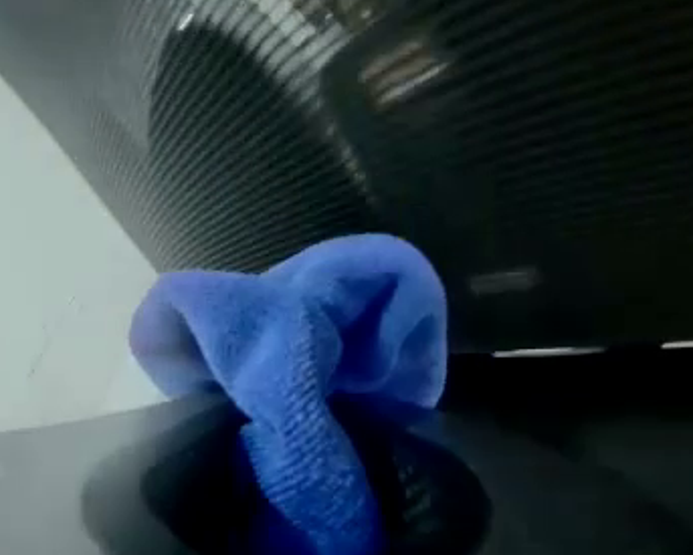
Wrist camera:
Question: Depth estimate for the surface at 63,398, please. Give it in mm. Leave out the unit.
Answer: 768

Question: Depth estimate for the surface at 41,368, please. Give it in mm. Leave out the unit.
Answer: 737

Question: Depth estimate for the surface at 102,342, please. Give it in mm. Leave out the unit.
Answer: 915

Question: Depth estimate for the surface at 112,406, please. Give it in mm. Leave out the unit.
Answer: 820

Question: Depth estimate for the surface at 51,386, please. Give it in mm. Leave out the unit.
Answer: 750

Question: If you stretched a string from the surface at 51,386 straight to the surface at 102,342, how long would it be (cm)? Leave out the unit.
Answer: 24.2

